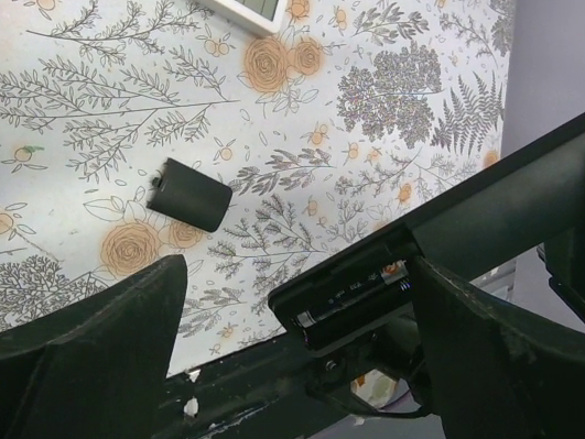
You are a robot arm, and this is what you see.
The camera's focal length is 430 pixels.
what is distance of the spot at 49,6 to the camera
A) 244 millimetres
B) 115 millimetres
C) 55 millimetres
D) 26 millimetres

A

Find the distance between the spot at 227,310 and the camera.
A) 239 millimetres
B) 357 millimetres
C) 532 millimetres
D) 160 millimetres

B

Let me check the distance from the spot at 7,187 to the spot at 112,390.
A) 205 millimetres
B) 360 millimetres
C) 633 millimetres

A

Is the camera more than 700 millimetres away from the spot at 355,377?
A) Yes
B) No

B

Depth reading at the spot at 71,327?
A) 165 millimetres
B) 86 millimetres

B

Need depth of the spot at 528,434 from the camera.
A) 73 millimetres
B) 38 millimetres

A

